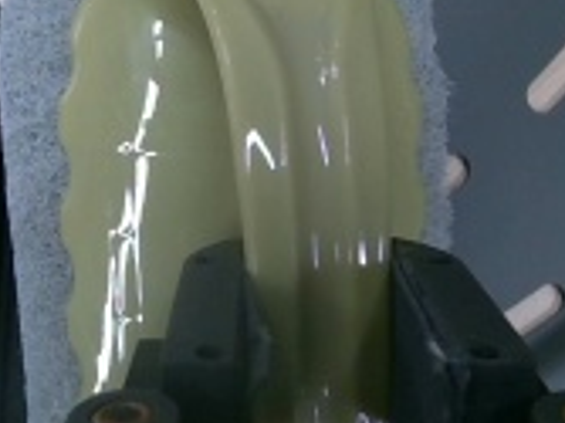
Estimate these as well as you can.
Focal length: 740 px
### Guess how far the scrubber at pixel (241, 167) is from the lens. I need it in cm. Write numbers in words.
ten centimetres

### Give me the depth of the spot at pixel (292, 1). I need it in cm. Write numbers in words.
ten centimetres

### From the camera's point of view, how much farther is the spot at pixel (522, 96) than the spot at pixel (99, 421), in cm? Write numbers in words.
eleven centimetres

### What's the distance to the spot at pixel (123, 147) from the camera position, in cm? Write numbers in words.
ten centimetres

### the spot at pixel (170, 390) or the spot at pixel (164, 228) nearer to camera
the spot at pixel (170, 390)

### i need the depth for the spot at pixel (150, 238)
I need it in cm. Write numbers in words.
ten centimetres

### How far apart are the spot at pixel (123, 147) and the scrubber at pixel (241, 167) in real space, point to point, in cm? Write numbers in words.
two centimetres

